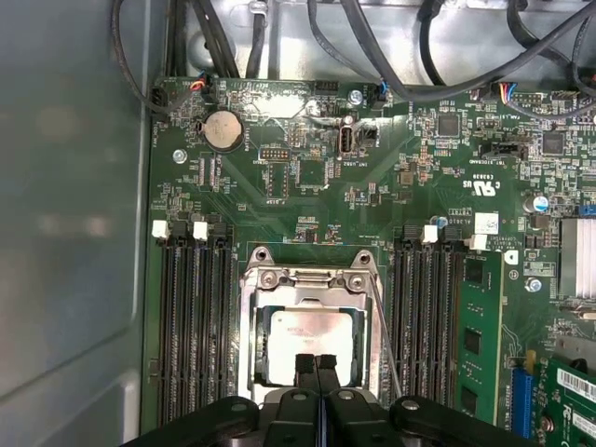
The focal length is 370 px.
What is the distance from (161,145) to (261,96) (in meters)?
0.061

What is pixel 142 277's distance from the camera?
19.8cm

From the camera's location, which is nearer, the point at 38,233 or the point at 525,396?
the point at 38,233

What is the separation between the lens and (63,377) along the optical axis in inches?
5.33

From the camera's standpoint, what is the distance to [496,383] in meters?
0.165

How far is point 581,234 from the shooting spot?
18.8 centimetres

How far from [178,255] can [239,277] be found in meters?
0.035

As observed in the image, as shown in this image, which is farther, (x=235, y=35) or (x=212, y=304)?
(x=235, y=35)

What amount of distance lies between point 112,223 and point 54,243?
0.040m

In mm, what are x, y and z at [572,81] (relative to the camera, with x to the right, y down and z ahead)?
(151, -80, 200)

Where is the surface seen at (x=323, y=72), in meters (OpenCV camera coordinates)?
(0.016, -0.091, 0.215)

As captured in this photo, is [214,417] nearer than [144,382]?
Yes

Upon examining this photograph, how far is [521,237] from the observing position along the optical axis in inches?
7.89

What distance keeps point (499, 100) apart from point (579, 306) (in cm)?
12.1

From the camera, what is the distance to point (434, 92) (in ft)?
0.631

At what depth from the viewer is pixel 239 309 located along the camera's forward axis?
0.650 feet

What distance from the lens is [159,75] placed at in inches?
8.10
